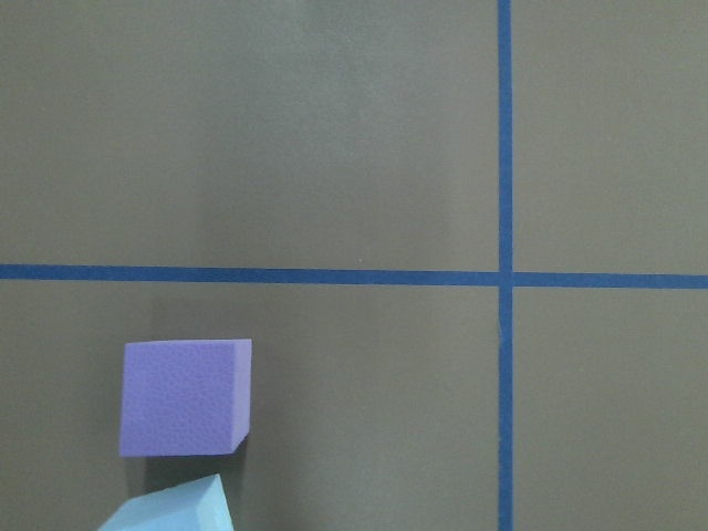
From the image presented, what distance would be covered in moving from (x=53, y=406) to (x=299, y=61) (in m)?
0.29

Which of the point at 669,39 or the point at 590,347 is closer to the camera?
the point at 590,347

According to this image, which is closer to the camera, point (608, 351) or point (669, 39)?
point (608, 351)

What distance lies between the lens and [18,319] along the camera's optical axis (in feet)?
1.10

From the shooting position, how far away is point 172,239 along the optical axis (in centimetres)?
34.7

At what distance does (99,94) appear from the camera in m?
0.35

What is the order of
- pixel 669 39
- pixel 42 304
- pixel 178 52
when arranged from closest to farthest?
pixel 42 304
pixel 178 52
pixel 669 39

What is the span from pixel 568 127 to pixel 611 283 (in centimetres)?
11.8

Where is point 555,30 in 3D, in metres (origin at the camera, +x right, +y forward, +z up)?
(0.151, 0.382, 0.175)

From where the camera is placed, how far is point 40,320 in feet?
1.10

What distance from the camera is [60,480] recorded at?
12.89 inches

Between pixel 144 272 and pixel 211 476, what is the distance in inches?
5.59

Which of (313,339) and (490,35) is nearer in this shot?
(313,339)

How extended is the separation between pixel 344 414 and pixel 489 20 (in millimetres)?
304

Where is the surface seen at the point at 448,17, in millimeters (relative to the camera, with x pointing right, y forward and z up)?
(70, 377, 182)

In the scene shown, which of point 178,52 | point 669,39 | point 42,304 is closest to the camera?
point 42,304

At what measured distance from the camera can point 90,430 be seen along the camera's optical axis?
33.2 centimetres

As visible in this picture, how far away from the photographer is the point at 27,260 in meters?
0.34

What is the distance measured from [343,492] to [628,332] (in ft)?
0.75

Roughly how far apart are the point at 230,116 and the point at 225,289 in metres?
0.12

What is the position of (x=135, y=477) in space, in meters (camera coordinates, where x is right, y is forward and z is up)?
(-0.142, 0.331, -0.139)

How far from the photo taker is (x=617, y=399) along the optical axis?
1.177ft

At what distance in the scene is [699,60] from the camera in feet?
1.27
